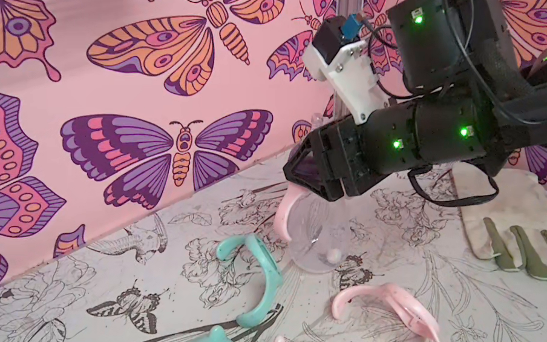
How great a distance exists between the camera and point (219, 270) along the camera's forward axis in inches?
20.49

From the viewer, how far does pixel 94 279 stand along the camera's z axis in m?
0.516

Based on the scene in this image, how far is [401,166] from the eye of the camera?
0.367m

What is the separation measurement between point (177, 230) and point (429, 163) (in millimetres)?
381

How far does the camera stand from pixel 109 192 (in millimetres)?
610

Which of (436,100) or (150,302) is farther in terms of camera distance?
(150,302)

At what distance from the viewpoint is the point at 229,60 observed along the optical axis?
69.9cm

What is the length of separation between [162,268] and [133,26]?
30.5 centimetres

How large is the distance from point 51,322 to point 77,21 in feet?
1.120

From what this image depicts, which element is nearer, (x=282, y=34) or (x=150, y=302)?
(x=150, y=302)

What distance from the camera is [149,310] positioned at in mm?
465

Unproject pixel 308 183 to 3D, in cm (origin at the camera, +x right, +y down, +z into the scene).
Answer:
(3.5, 1.4, 42.7)

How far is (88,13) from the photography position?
543mm

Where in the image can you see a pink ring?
[282, 216]

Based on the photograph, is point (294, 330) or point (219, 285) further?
point (219, 285)

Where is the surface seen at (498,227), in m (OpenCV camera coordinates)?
(0.308, 0.075, 0.549)

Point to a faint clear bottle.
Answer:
[311,247]

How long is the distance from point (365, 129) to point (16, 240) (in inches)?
18.40

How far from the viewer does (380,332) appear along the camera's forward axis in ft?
1.378
